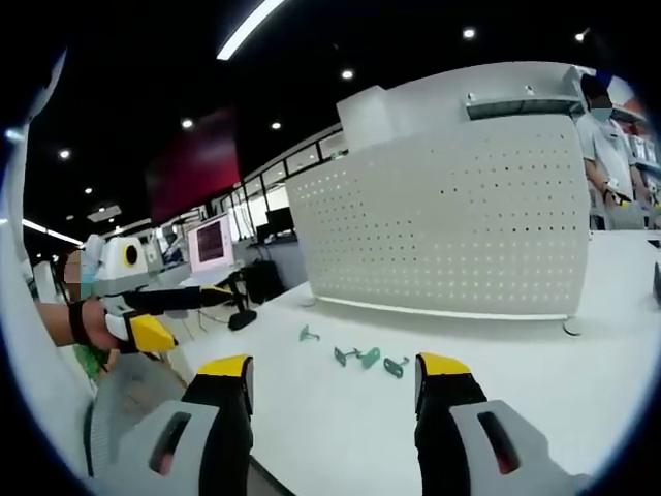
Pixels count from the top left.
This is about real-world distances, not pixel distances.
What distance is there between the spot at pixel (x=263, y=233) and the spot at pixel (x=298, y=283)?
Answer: 38.6 in.
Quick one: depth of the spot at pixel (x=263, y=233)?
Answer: 118.6 in.
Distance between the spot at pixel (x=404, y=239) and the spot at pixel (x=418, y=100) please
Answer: 109.2 in.
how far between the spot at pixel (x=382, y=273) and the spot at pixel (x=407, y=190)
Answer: 7.7 in.
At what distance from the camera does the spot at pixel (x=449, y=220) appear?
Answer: 14.0 in.
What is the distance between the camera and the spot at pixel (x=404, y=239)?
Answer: 16.9 in.
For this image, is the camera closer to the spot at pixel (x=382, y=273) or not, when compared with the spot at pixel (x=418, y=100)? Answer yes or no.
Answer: Yes.
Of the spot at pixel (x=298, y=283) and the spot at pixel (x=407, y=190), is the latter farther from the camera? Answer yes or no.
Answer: No.
